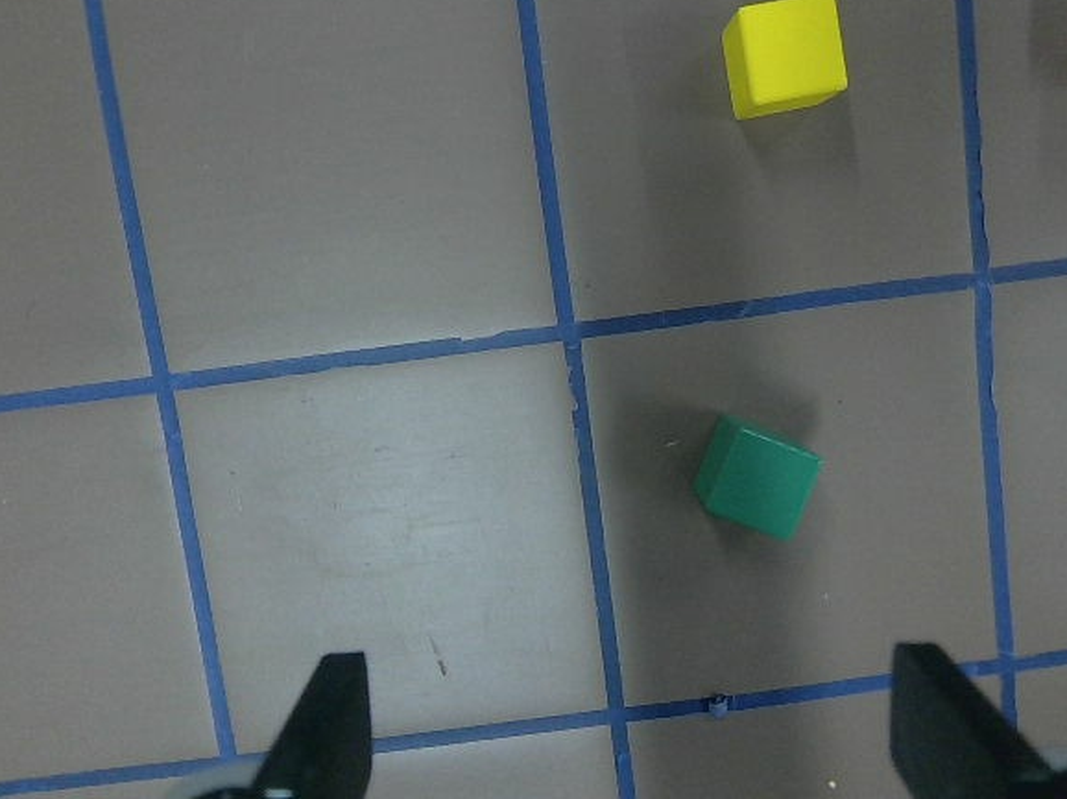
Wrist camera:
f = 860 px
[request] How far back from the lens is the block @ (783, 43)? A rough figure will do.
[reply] around 43 centimetres
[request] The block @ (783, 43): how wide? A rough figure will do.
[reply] around 6 centimetres
